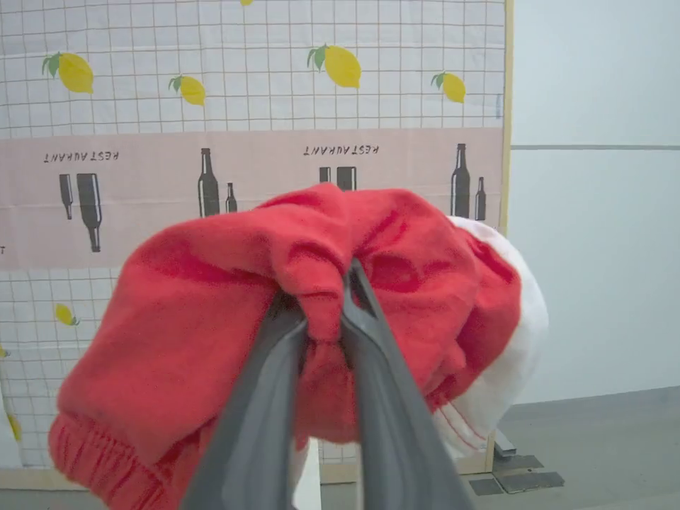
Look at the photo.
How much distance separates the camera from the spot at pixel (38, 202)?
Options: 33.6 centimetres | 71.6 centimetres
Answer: 71.6 centimetres
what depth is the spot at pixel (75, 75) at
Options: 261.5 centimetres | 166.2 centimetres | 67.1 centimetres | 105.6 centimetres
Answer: 67.1 centimetres
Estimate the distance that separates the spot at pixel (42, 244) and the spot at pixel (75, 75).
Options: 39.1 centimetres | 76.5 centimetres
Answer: 39.1 centimetres
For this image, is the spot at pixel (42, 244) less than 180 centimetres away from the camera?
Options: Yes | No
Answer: Yes
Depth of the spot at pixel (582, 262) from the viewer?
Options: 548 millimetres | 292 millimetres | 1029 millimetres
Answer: 1029 millimetres
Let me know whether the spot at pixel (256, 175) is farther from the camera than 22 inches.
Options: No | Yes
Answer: Yes
